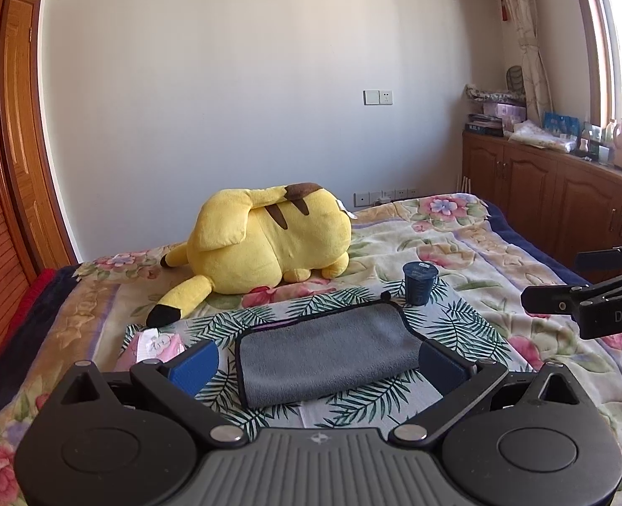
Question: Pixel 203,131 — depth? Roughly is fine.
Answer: roughly 146 cm

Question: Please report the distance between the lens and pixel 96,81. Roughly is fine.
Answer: roughly 118 cm

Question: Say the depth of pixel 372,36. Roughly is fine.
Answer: roughly 139 cm

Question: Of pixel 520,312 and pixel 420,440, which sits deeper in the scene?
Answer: pixel 520,312

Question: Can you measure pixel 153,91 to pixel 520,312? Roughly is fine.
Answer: roughly 176 cm

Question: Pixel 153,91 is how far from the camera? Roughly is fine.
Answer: roughly 130 cm

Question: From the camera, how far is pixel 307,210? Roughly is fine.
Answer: roughly 69 cm

